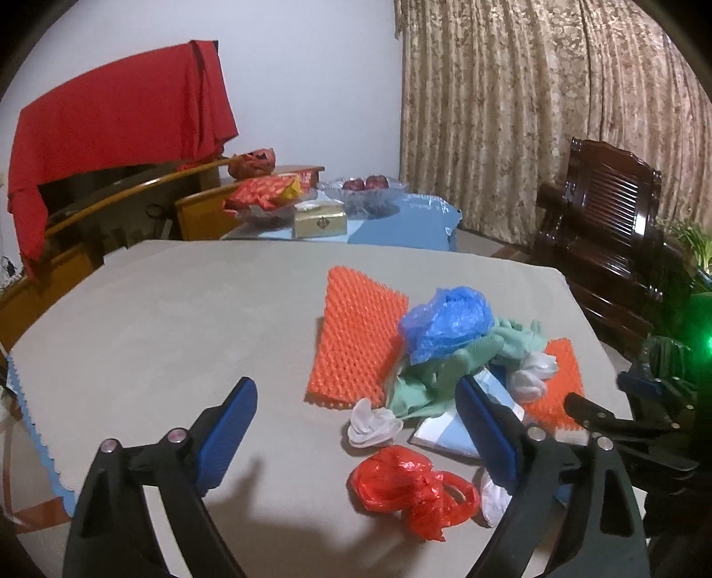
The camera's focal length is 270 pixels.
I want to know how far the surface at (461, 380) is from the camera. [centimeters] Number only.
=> 10.3
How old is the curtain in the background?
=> Can't tell from the photo
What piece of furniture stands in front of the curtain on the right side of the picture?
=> A dark wooden chair
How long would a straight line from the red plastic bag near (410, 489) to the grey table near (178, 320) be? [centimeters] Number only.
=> 38.4
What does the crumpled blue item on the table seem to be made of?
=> It seems to be made of thin plastic.
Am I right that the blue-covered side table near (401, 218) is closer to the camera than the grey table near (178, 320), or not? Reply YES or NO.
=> NO.
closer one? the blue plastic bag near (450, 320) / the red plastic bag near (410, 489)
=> red plastic bag
